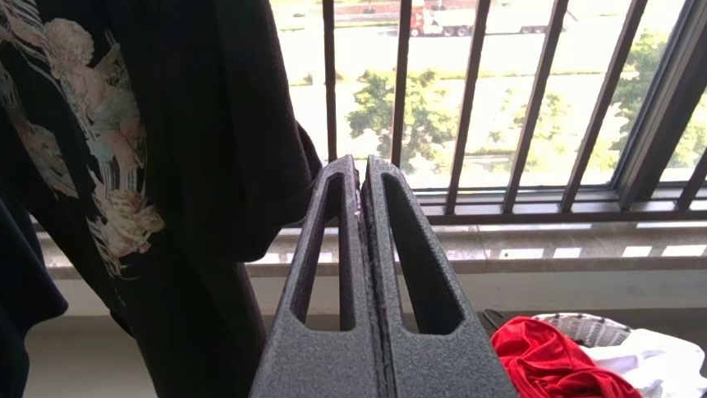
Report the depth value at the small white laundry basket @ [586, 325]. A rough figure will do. Roughly 1.01 metres
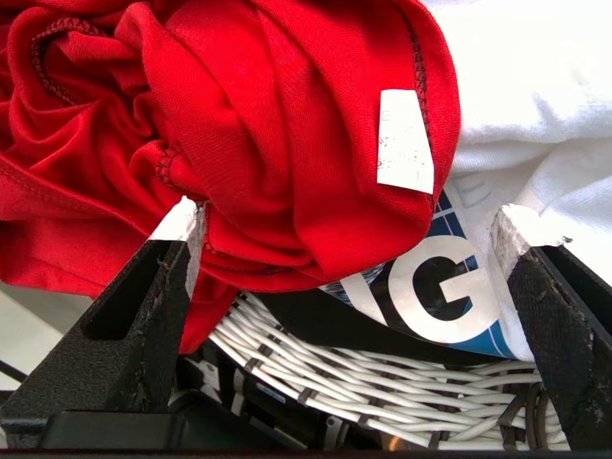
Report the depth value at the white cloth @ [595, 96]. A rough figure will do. Roughly 0.09 metres
